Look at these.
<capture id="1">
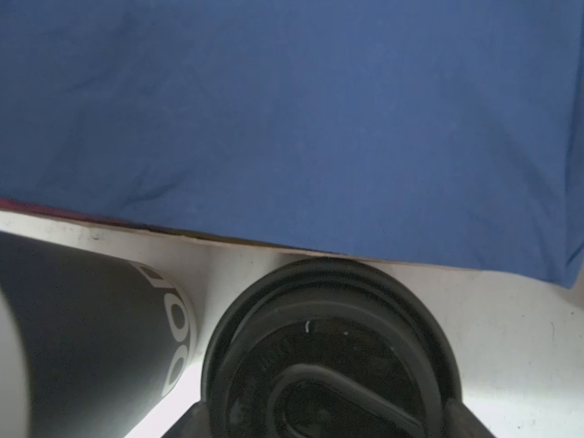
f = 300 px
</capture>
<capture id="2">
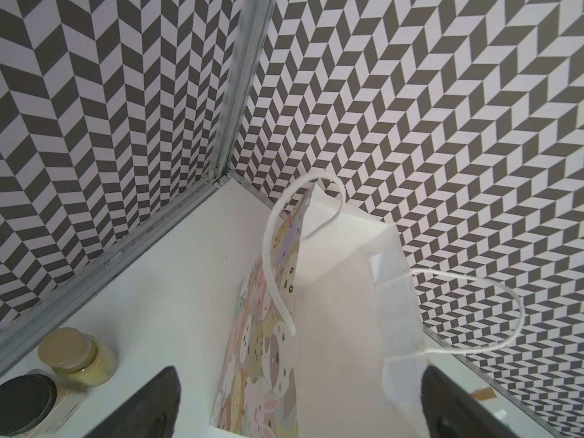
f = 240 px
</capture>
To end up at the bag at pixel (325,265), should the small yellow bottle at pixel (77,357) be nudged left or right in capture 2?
right

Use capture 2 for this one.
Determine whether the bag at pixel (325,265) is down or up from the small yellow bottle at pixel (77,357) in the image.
up

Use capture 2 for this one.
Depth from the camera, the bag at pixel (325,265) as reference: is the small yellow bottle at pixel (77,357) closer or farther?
closer

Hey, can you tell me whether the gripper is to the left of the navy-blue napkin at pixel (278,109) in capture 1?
no

